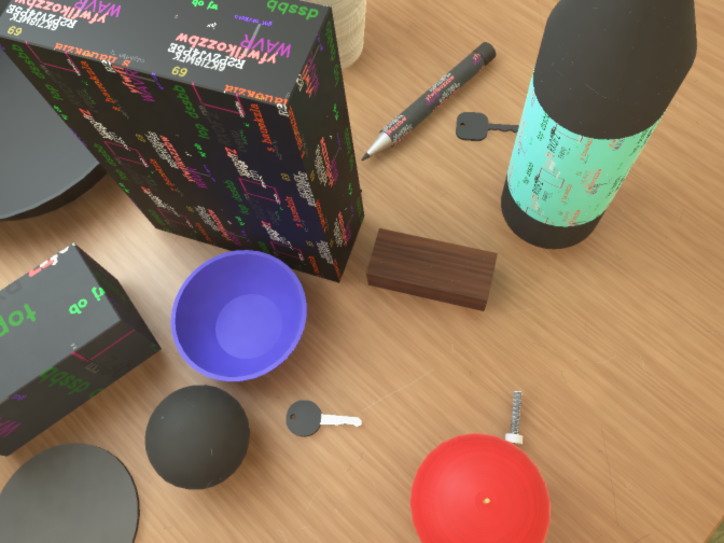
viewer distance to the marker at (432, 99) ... 53.6 centimeters
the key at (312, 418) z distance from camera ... 46.0 centimeters
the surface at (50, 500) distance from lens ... 45.3 centimeters
